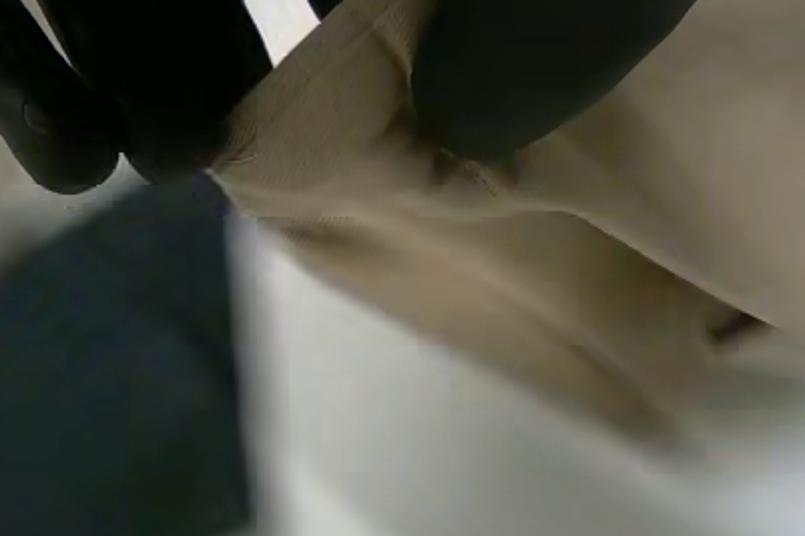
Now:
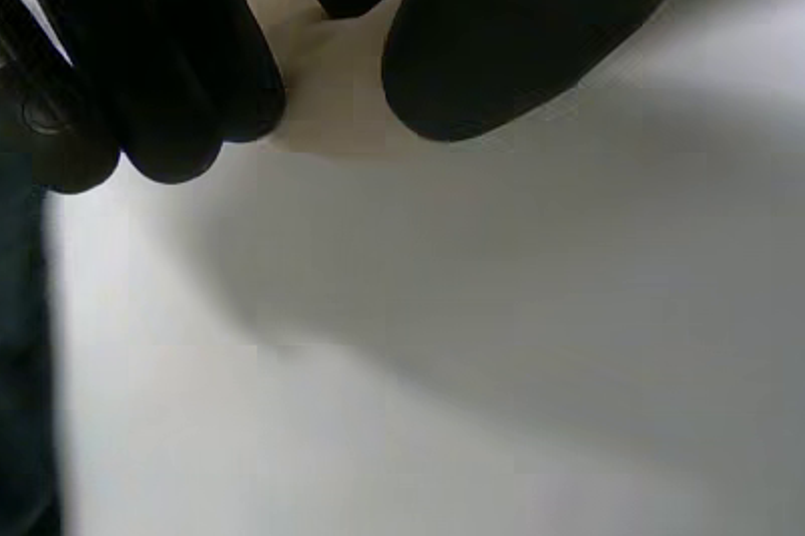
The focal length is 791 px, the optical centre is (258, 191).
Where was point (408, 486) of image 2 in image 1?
[433, 395]
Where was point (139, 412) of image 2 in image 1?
[309, 364]
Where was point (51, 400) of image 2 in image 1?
[259, 357]
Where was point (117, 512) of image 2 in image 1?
[297, 406]
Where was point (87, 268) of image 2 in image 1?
[281, 294]
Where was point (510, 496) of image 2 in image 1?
[473, 399]
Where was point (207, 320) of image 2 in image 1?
[346, 324]
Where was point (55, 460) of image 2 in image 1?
[262, 384]
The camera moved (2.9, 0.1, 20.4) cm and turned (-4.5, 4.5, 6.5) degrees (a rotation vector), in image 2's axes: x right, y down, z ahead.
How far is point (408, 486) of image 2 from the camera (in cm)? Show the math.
In image 1: (433, 395)
Lens distortion: small
With the camera's turn undone = (433, 395) rotated by (4.5, -4.5, -6.5) degrees = (384, 311)
Disparity in y = 311 − 486 = -175 px
Pixels from centre = 311 − 191 = 120 px
Depth = (focal length × move down − pixels from centre × move ahead) ÷ disparity = (791 × 0.1 − 120 × 20.4) ÷ (-175) = (79.1 − 2448) ÷ (-175) = -2368.9 ÷ (-175) = 13.5 cm
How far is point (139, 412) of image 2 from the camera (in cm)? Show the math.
In image 1: (309, 364)
Lens distortion: small
With the camera's turn undone = (309, 364) rotated by (4.5, -4.5, -6.5) degrees = (262, 296)
Disparity in x = 262 − 139 = 123 px
Pixels from centre = 262 − 258 = 4 px
Depth = (focal length × move right − pixels from centre × move ahead) ÷ disparity = (791 × 2.9 − 4 × 20.4) ÷ 123 = (2293.9 − 81.6) ÷ 123 = 2212.3 ÷ 123 = 18.0 cm
